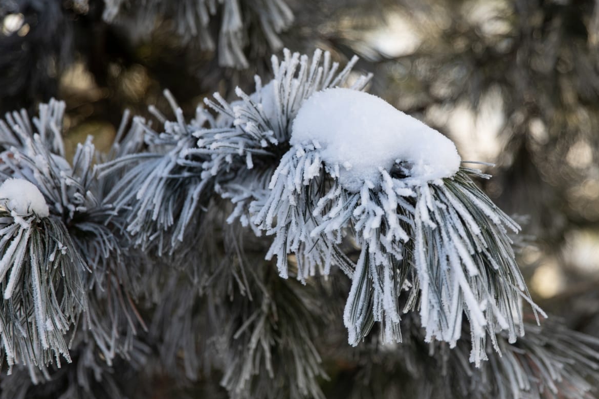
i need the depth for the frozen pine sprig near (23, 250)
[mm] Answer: 363 millimeters
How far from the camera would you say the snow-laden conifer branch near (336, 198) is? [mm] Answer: 359 millimeters
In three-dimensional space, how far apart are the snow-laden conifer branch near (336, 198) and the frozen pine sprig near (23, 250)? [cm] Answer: 14.2 centimeters
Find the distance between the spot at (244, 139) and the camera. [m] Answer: 0.383 meters
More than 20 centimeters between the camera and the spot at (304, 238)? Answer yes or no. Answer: yes
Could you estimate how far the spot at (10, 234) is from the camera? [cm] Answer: 36.3 centimeters
